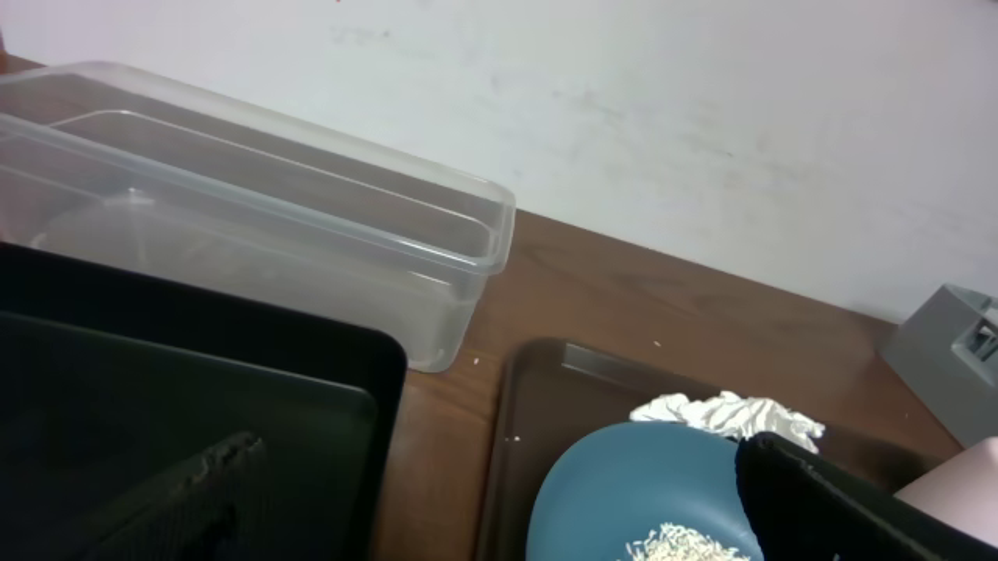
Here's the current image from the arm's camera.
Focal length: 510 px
**Question:** What lateral offset separates the white tissue from the gripper's fingertips? (Unit: mm) Digits only. Use signs: + is right.
**Answer:** +160

**Question:** If the gripper moves 96 mm in the direction it points, is it still short of the white tissue, or not? (yes/no)
**Answer:** Yes.

